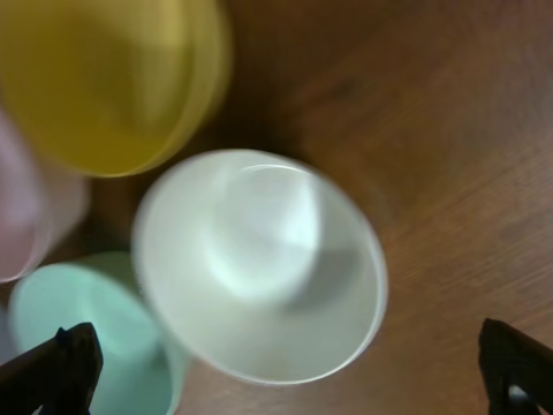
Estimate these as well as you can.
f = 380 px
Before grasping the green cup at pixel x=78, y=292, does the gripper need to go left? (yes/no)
Yes.

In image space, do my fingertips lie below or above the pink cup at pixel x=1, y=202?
Below.

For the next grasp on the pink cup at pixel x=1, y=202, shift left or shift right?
Left.

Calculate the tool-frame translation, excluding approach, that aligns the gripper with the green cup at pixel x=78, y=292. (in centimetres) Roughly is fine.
14 centimetres to the left, 9 centimetres down.

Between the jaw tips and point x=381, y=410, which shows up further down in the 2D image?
Point x=381, y=410.

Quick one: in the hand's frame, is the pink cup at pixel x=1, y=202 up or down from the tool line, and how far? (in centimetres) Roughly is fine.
3 centimetres down.

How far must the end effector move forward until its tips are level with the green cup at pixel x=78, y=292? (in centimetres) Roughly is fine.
14 centimetres.

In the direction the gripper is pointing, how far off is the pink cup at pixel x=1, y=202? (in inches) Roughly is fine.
6 inches.

